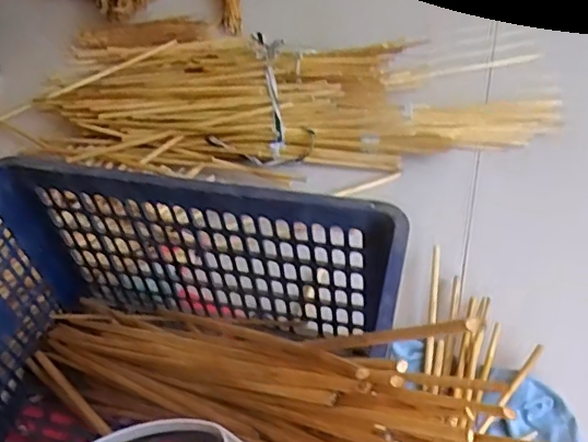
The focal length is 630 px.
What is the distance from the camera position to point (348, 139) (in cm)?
107.0

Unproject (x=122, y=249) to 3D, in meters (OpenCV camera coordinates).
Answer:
(-0.221, 0.037, 0.811)

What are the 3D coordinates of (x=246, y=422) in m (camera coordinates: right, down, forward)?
(-0.038, 0.161, 0.502)

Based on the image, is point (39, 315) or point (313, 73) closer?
point (39, 315)

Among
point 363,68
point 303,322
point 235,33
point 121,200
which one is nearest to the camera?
point 121,200

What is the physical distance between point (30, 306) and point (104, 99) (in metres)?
0.50

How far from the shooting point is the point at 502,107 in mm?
1122

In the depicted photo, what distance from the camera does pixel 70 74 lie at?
53.51 inches

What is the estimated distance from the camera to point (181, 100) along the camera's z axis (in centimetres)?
114.2

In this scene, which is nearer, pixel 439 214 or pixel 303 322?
pixel 303 322

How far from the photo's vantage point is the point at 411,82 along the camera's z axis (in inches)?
46.87

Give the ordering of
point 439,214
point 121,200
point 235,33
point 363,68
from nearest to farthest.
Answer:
point 121,200 → point 439,214 → point 363,68 → point 235,33

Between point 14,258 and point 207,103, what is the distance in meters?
0.47

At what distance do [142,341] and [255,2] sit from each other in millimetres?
1206

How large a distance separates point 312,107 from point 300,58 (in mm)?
117

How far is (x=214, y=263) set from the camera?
777 mm

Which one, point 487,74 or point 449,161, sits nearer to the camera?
point 449,161

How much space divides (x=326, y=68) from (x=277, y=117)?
0.14 metres

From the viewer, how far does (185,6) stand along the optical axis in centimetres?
156.1

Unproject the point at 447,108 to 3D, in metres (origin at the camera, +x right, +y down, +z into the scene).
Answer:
(0.270, -0.197, 1.108)

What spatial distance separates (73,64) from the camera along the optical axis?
4.483 feet

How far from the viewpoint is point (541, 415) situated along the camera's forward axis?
0.76 metres

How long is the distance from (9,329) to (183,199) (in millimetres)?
303
